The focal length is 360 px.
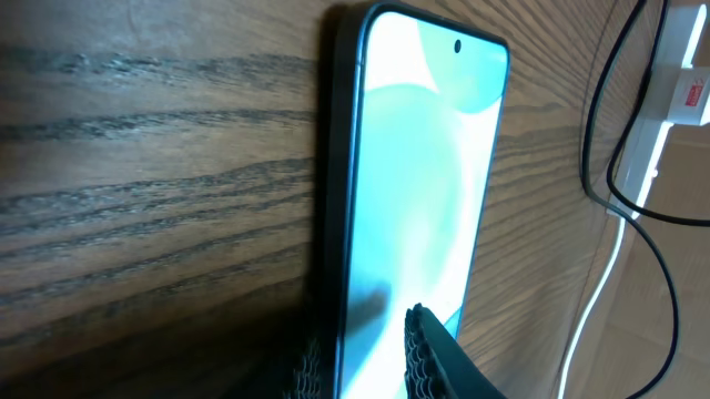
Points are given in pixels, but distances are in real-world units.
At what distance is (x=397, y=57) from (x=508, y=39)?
3.16 inches

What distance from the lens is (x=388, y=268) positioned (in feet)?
0.318

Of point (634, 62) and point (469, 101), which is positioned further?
point (634, 62)

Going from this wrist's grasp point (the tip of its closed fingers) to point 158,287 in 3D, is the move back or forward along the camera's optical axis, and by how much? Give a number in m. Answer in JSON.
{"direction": "back", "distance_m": 0.028}

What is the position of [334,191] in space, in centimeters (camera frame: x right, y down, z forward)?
(-0.5, -0.2, 8.2)

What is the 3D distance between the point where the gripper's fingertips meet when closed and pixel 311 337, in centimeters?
1.2

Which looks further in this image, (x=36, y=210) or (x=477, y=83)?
(x=477, y=83)

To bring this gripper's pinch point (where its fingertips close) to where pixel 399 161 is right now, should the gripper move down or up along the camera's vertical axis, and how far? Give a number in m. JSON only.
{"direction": "up", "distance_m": 0.043}

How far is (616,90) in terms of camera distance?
0.898ft

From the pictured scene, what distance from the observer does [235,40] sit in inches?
2.56

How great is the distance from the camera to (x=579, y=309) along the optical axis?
43.1 centimetres

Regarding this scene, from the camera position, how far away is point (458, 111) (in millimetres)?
101

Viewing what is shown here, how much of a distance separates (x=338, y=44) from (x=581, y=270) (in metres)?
0.398

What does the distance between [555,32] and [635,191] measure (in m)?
0.278

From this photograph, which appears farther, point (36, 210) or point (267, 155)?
point (267, 155)

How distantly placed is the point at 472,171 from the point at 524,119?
2.76 inches

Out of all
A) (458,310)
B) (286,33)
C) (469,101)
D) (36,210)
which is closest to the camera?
(36,210)

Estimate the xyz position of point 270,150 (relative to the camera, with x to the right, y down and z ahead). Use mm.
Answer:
(-18, -11, 76)

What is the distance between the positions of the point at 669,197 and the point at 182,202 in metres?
0.893

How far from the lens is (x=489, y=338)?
0.214 metres

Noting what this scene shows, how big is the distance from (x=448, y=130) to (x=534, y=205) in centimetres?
13.5

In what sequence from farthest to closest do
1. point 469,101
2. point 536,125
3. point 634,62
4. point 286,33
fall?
1. point 634,62
2. point 536,125
3. point 469,101
4. point 286,33

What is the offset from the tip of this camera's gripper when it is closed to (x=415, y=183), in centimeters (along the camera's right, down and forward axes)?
(1.7, -3.8, 0.0)

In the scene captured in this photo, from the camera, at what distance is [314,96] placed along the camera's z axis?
0.080m

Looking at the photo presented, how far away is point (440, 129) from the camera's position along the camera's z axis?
0.097m

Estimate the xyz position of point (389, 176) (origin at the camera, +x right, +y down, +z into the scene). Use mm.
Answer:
(8, -6, 88)

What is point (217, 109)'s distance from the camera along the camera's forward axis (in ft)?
0.217
